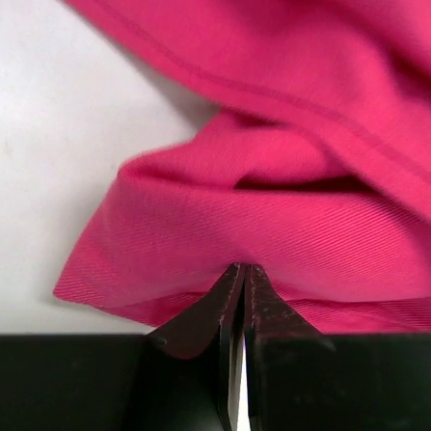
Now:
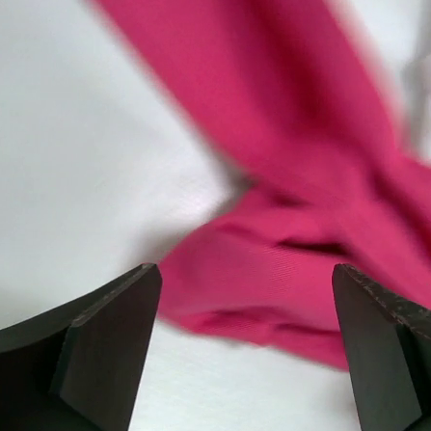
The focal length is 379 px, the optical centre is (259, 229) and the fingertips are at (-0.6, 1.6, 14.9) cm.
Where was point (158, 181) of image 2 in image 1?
[90, 127]
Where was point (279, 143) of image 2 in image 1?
[253, 46]
